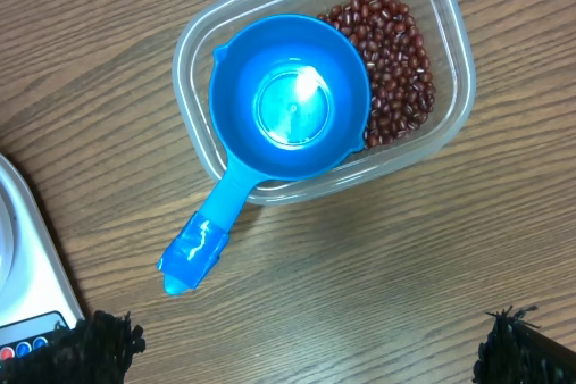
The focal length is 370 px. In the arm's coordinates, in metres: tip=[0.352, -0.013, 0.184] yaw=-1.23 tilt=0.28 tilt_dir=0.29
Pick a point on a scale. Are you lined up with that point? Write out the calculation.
Scale: at (27, 306)
Spot straight below the gripper: (309, 210)
Offset right in the picture ≈ -0.213 m
Offset up in the picture ≈ -0.071 m
Picture right, in the arm's axes = (cos(yaw), sin(yaw)) = (cos(-1.23), sin(-1.23)) = (0.334, -0.942)
Picture up, in the arm's axes = (-sin(yaw), cos(yaw)) = (0.942, 0.334)
Move = offset right × picture right + offset up × picture up = -0.213 × (0.334, -0.942) + (-0.071) × (0.942, 0.334) = (-0.138, 0.177) m
Goal = tip + move = (0.352, -0.013) + (-0.138, 0.177) = (0.214, 0.164) m
Distance to move = √((-0.138)² + 0.177²) = 0.224 m
Lined up (within 0.02 m)? 0.224 ≥ 0.02, so no
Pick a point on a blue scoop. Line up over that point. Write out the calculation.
Blue scoop: at (290, 85)
Spot straight below the gripper: (309, 210)
Offset right in the picture ≈ -0.013 m
Offset up in the picture ≈ 0.084 m
Picture right, in the arm's axes = (cos(yaw), sin(yaw)) = (cos(-1.23), sin(-1.23)) = (0.334, -0.942)
Picture up, in the arm's axes = (-sin(yaw), cos(yaw)) = (0.942, 0.334)
Move = offset right × picture right + offset up × picture up = -0.013 × (0.334, -0.942) + 0.084 × (0.942, 0.334) = (0.075, 0.040) m
Goal = tip + move = (0.352, -0.013) + (0.075, 0.040) = (0.427, 0.027) m
Distance to move = √(0.075² + 0.040²) = 0.085 m
Lined up already (within 0.02 m)? 0.085 ≥ 0.02, so no
